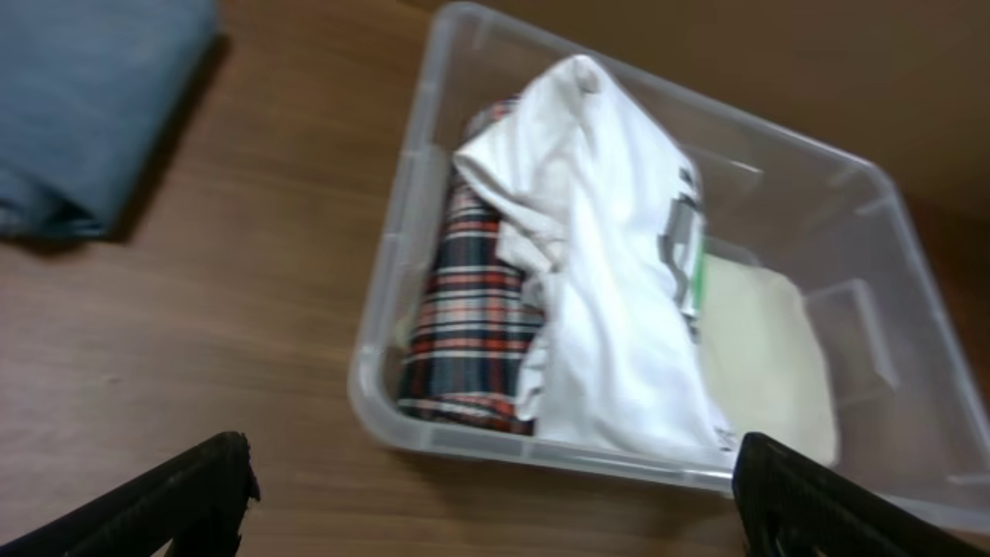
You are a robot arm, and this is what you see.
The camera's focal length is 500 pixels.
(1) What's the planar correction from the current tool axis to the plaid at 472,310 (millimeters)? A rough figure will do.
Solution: left 13 / down 64
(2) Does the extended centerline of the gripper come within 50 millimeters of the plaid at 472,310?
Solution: no
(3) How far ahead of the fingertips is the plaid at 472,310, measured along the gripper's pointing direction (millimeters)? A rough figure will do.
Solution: 170
